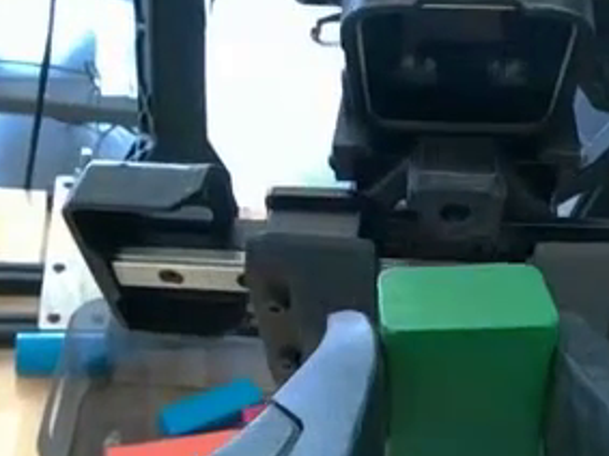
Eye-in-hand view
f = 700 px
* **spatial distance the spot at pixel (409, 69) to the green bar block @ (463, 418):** 8 centimetres.
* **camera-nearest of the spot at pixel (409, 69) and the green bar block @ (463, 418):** The green bar block @ (463, 418).
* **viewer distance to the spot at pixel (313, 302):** 16 centimetres.
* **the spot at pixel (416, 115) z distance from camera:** 16 centimetres.
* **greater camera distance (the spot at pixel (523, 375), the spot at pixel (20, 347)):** The spot at pixel (20, 347).
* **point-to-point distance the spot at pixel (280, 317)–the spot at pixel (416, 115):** 6 centimetres.
